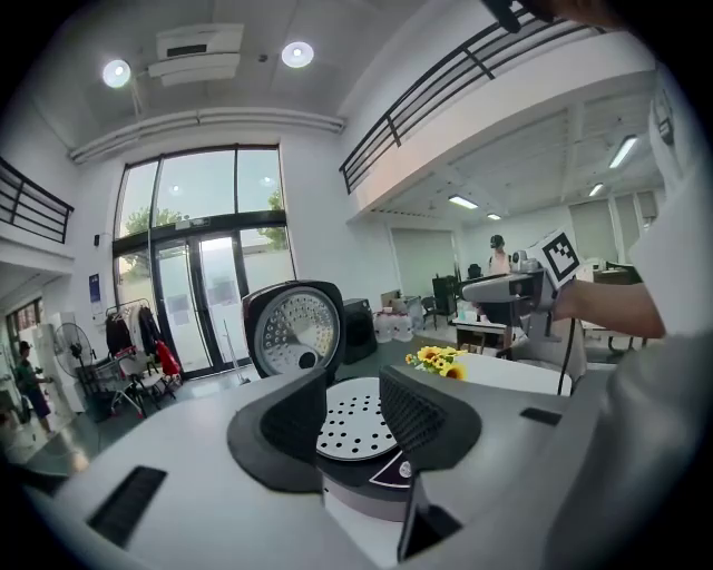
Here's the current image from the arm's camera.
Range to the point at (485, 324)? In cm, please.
150.3

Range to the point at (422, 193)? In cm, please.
296.9

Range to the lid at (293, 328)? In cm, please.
38.6

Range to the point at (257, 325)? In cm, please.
31.3

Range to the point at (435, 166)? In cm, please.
174.3

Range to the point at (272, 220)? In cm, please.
293.4

